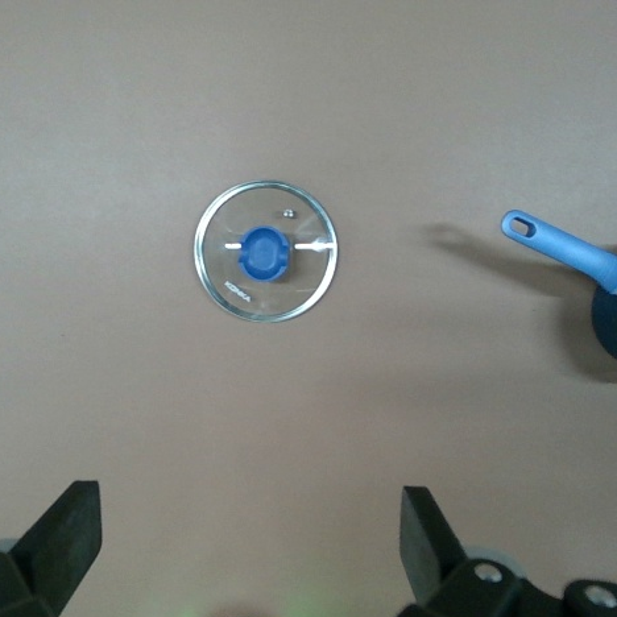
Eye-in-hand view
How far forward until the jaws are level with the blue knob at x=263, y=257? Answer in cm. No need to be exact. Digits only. 42
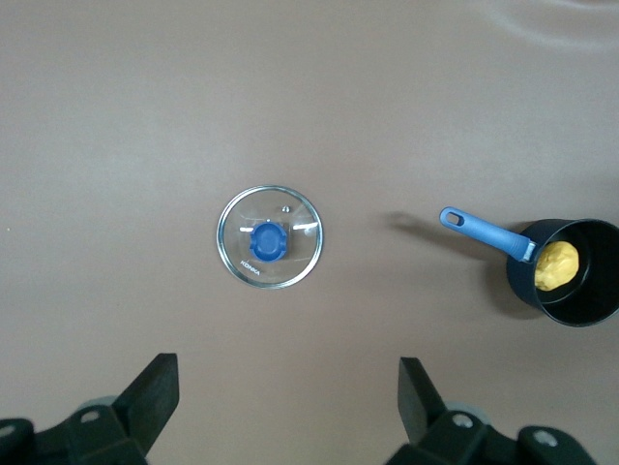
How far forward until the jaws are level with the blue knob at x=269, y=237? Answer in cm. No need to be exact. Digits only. 41
